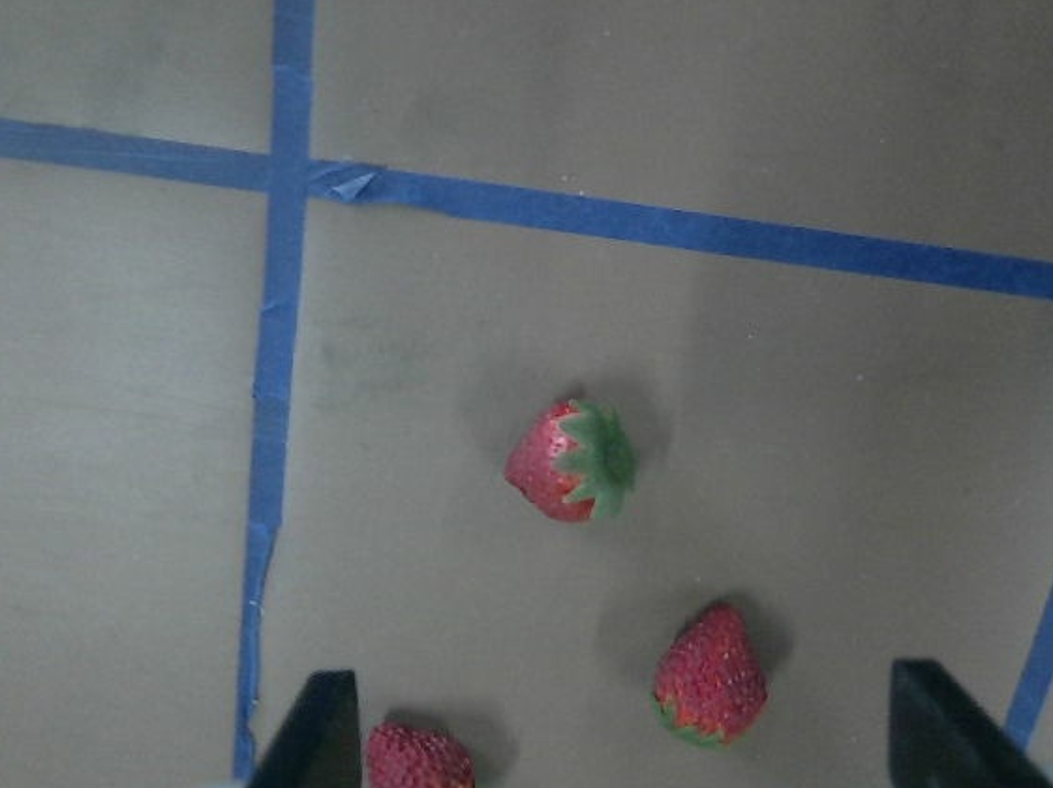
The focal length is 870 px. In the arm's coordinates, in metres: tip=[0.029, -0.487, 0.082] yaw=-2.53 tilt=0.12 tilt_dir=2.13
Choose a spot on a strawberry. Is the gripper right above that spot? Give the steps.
Strawberry: pixel (573, 466)
Going straight down, the gripper lands at: (599, 498)
Offset right in the image ≈ -0.007 m
Offset up in the image ≈ 0.021 m
Image right, in the arm's axes = (cos(yaw), sin(yaw)) = (cos(-2.53), sin(-2.53)) = (-0.819, -0.574)
Image up, in the arm's axes = (-sin(yaw), cos(yaw)) = (0.574, -0.819)
Move = offset right * image right + offset up * image up = -0.007 * (-0.819, -0.574) + 0.021 * (0.574, -0.819) = (0.018, -0.013) m
Target = tip + move = (0.029, -0.487) + (0.018, -0.013) = (0.047, -0.500) m
Distance to move = sqrt(0.018^2 + (-0.013)^2) = 0.022 m
Lined up (within 0.02 m)? 0.022 >= 0.02, so no
